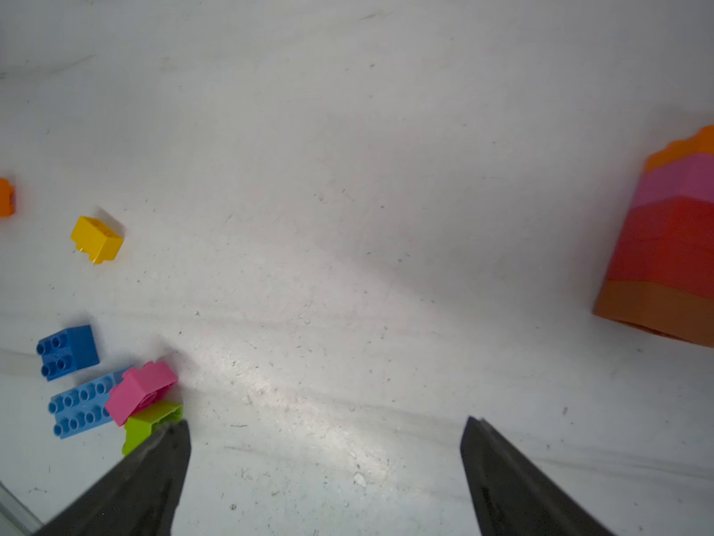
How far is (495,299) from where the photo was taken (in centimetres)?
19.3

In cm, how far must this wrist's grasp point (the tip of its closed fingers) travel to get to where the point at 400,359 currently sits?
10.9

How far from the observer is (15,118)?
0.239 metres

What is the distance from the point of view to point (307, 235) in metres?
0.206

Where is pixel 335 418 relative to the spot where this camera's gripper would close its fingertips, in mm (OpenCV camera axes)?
(-5, 43, 106)

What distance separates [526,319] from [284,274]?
0.504 feet

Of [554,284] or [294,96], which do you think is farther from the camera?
[294,96]

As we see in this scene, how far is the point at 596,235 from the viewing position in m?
0.189

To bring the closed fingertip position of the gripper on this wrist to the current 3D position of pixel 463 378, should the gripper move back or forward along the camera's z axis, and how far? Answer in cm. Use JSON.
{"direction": "forward", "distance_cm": 9.9}

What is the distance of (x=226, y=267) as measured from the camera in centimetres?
21.2

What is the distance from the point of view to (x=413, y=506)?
0.636 ft

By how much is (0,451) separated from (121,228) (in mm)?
220

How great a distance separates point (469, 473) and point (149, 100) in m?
0.302

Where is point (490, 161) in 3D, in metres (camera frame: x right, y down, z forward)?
(0.081, -0.061, 0.196)

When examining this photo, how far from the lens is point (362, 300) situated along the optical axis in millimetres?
201

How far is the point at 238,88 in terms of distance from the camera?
216mm

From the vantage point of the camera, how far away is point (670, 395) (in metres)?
0.182

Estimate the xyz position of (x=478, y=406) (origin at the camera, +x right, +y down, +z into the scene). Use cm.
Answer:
(7.2, 7.8, 19.2)

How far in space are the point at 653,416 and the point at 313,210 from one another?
223 mm

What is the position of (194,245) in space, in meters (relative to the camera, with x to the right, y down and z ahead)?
(-0.124, -0.016, 0.216)

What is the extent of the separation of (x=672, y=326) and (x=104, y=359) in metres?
0.357

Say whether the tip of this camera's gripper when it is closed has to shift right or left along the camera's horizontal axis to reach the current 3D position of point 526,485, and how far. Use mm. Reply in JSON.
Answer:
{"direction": "right", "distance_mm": 48}

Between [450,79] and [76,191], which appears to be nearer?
[450,79]

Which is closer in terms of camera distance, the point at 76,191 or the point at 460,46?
the point at 460,46

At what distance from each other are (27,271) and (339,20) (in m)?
0.322
